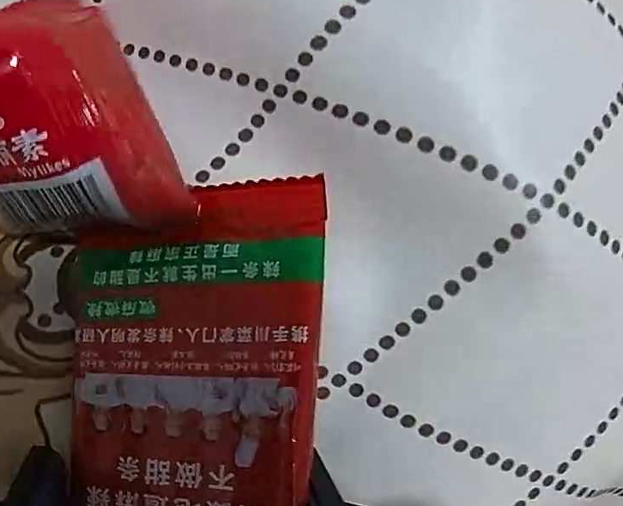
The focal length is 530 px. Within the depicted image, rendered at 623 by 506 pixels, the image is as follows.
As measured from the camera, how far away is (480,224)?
9.7 cm

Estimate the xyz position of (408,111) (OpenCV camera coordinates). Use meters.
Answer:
(0.019, -0.027, 0.097)

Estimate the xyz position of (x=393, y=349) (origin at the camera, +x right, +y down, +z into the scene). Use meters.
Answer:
(0.016, 0.018, 0.098)

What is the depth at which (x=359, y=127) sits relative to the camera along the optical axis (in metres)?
0.10

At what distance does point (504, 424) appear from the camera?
0.09m

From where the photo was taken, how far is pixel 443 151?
3.83 inches

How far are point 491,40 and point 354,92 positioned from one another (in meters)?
0.03

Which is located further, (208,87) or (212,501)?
(208,87)

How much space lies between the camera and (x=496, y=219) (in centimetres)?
9.7

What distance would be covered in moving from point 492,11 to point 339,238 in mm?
55

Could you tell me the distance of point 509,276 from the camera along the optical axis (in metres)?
0.10

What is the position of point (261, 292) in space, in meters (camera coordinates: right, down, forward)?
(-0.008, 0.007, 0.089)

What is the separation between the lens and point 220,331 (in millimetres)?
88

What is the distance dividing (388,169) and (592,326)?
0.05 meters

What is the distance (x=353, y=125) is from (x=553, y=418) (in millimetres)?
68

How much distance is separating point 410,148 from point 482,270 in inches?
1.02

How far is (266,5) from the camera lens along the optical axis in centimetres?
9.8

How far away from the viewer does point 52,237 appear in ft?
0.32
